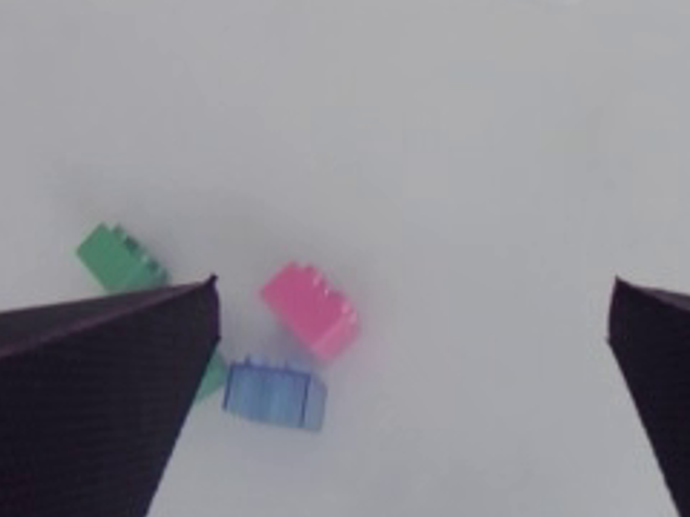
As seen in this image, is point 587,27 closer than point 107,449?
No

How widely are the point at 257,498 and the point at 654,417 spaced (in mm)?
201

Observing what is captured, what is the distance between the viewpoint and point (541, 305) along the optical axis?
262 millimetres

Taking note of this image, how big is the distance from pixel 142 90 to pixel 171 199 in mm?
73

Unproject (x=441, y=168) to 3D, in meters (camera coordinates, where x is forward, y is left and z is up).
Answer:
(0.291, -0.043, 0.041)

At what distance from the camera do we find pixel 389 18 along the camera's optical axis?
0.33 meters

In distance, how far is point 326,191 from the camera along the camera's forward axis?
0.978 feet

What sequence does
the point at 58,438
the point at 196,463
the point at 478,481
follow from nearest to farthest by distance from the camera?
the point at 58,438 → the point at 478,481 → the point at 196,463

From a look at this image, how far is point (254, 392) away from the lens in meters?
0.24

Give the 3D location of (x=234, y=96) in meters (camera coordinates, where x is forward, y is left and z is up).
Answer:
(0.325, 0.058, 0.081)

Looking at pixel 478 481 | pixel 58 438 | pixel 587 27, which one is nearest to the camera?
pixel 58 438

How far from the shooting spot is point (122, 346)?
0.08 m

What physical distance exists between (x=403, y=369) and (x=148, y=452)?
18.5cm

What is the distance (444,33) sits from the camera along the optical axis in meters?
0.32

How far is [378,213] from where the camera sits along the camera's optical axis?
0.29m

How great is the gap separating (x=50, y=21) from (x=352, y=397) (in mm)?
302

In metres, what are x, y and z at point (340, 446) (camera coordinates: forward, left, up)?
(0.259, 0.003, -0.077)

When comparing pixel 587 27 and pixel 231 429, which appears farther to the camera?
pixel 587 27

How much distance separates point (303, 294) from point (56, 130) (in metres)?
0.19

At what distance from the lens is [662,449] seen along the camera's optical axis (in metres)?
0.09

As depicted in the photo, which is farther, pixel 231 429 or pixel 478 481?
pixel 231 429

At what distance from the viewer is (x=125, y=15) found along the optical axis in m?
0.36

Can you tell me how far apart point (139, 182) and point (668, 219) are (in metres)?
0.25
